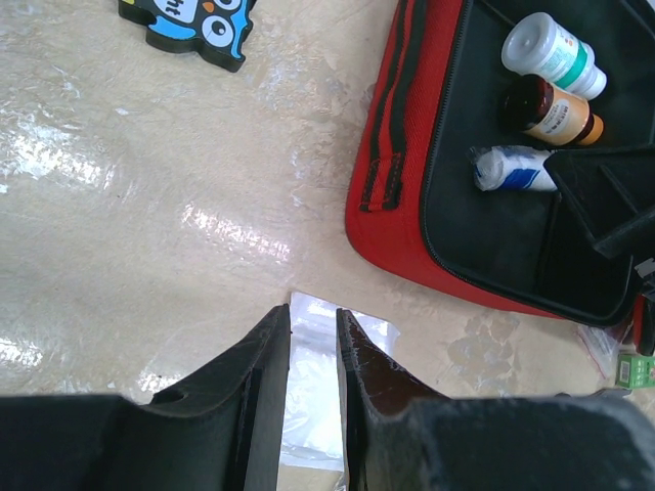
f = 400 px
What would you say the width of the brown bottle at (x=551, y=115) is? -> 4.1cm.
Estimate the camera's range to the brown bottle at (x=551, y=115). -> 31.4cm.
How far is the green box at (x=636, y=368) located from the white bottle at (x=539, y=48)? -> 37.1cm.
